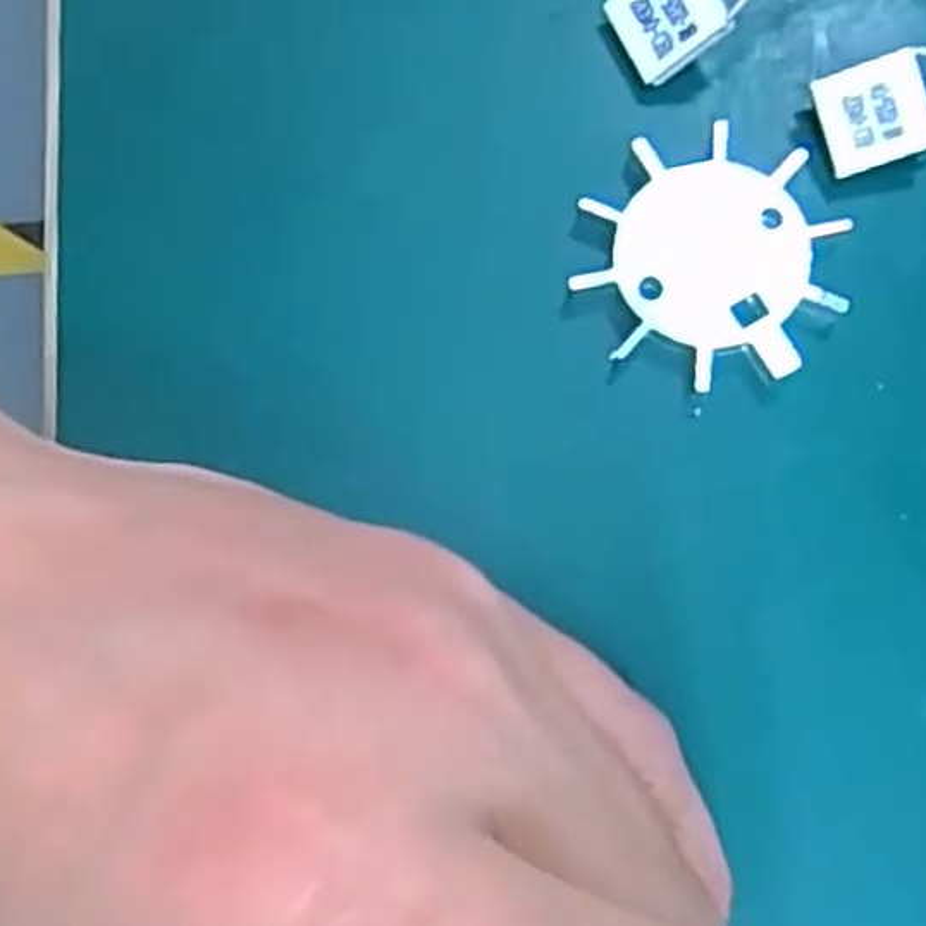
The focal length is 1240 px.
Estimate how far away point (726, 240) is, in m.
0.185
